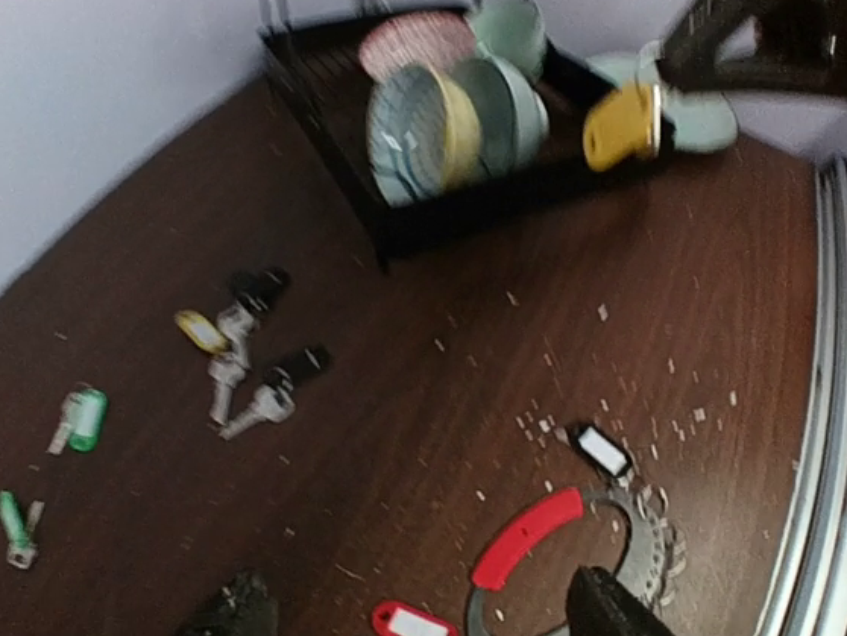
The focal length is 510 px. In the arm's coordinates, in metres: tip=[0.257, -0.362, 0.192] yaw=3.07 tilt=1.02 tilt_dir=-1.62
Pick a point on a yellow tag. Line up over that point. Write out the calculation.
Yellow tag: at (202, 333)
Spot straight below the gripper: (438, 619)
Error right in the picture: about -0.175 m
Error up in the picture: about 0.190 m
Picture right, in the arm's axes = (cos(yaw), sin(yaw)) = (cos(3.07), sin(3.07)) = (-0.997, 0.072)
Picture up, in the arm's axes = (-sin(yaw), cos(yaw)) = (-0.072, -0.997)
Move = error right * picture right + error up * picture up = -0.175 * (-0.997, 0.072) + 0.190 * (-0.072, -0.997) = (0.161, -0.202) m
New position = tip + move = (0.257, -0.362) + (0.161, -0.202) = (0.418, -0.564) m
Distance to move = sqrt(0.161^2 + (-0.202)^2) = 0.258 m
Lined up to begin with (within 0.02 m)? 0.258 >= 0.02, so no
